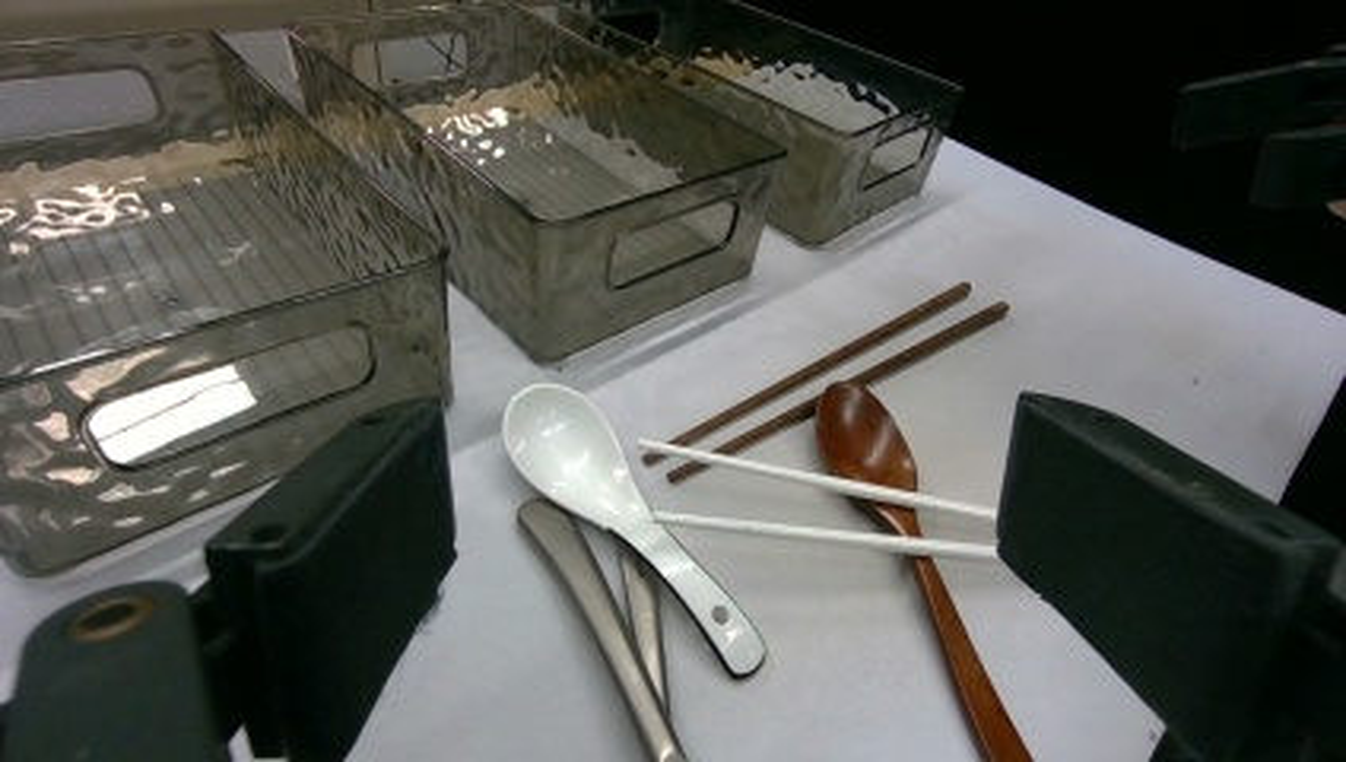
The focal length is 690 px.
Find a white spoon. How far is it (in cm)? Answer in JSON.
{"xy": [563, 446], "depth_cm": 27.2}
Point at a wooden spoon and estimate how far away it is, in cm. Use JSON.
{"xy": [861, 446], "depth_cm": 28.9}
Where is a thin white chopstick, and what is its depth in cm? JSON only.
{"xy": [852, 487], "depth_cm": 27.7}
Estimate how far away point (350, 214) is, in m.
0.31
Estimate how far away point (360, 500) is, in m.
0.06
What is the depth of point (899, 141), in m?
0.43
